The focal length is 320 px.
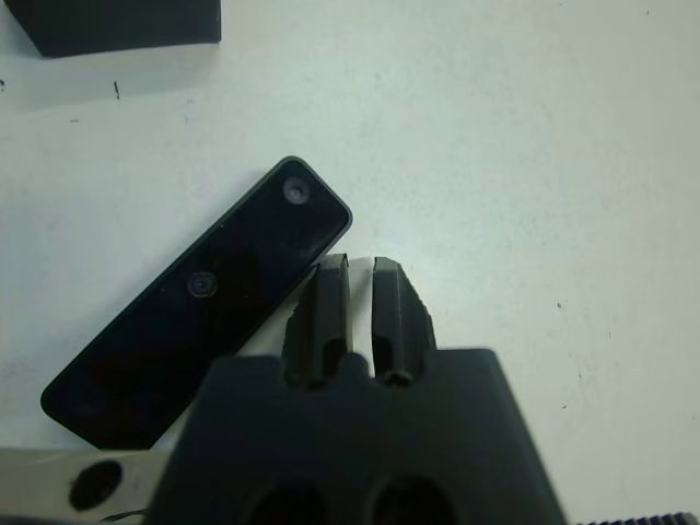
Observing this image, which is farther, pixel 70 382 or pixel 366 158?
pixel 366 158

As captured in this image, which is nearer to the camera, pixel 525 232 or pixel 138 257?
pixel 138 257

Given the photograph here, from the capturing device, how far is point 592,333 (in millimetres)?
151

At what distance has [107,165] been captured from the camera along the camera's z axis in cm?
8.5

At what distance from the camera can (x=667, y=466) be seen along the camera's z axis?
0.585 ft

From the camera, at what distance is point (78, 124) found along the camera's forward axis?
8.2 cm

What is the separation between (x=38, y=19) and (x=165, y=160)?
4.0 centimetres

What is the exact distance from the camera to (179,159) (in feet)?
0.298

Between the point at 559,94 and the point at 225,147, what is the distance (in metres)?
0.142

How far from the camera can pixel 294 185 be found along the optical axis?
0.297ft

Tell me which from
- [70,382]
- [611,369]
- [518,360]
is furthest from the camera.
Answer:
[611,369]

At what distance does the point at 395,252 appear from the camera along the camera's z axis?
11.4 centimetres

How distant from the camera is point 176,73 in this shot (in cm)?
9.0

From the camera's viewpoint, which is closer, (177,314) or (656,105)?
(177,314)

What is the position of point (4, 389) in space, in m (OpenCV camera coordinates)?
(-0.090, 0.028, 0.078)

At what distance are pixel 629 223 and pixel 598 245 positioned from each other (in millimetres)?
26

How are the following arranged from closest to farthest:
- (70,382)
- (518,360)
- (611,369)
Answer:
1. (70,382)
2. (518,360)
3. (611,369)

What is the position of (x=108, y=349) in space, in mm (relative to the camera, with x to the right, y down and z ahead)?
(-60, 16, 77)

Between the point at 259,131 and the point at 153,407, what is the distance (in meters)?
0.081

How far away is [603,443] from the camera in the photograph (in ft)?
0.512

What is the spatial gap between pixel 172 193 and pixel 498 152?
0.386ft

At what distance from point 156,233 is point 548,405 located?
0.534 ft

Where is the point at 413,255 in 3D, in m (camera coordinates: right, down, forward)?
(0.019, -0.009, 0.117)
